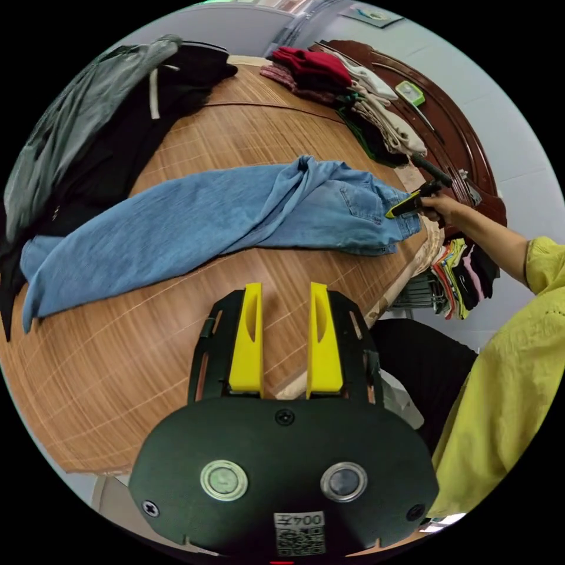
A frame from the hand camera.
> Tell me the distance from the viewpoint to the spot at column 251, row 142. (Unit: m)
~0.290 meters
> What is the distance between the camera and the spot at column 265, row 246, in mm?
~270 millimeters
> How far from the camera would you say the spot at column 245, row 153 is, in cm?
~28.1 centimeters
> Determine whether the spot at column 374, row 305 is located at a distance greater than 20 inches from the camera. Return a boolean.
false
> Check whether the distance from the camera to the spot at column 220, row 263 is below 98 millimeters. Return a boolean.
false
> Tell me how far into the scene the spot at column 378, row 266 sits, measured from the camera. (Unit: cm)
~39.9 centimeters
